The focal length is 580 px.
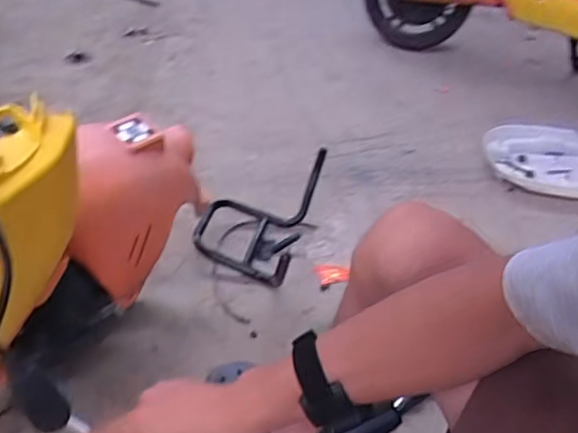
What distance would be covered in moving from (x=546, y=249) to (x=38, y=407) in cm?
37.5

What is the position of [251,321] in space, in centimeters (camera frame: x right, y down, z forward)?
(-6.6, 18.4, 100.6)

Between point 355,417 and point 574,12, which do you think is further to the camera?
point 574,12

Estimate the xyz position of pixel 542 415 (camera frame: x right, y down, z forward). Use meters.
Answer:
(0.187, 0.147, 0.429)

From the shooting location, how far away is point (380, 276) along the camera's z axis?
50.4cm

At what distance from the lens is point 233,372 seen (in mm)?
850

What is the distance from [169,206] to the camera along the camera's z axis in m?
0.75

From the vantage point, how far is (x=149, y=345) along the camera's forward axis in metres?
0.95

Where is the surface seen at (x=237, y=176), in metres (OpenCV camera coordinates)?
(-0.125, -0.097, 1.392)

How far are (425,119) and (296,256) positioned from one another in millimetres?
716

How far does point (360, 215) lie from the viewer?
4.255 ft

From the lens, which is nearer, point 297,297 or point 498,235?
point 297,297

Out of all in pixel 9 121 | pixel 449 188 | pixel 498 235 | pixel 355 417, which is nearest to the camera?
pixel 9 121

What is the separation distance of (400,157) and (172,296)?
72.8 centimetres

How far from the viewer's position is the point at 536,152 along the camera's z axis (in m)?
1.50

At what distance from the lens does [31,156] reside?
40.1 centimetres

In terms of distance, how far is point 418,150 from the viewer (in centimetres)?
152.1

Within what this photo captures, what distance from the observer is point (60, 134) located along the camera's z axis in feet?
1.40

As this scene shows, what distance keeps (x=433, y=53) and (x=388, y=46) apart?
0.16 meters

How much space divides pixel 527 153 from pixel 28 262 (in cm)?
126.9

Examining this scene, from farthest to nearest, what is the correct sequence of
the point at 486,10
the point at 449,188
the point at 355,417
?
the point at 486,10 > the point at 449,188 > the point at 355,417

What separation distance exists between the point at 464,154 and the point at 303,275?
647mm
